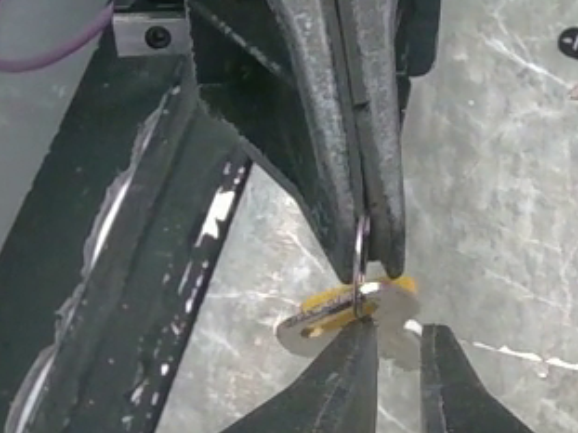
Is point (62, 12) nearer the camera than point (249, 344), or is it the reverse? Point (249, 344) is nearer the lens.
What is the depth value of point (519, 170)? 0.472 m or so.
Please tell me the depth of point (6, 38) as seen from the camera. Approximately 0.556 m.
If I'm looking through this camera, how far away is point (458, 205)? The camera is 0.468 m from point (458, 205).
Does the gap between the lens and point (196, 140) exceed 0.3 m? yes
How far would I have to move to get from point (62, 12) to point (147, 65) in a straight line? Close to 0.074 m.
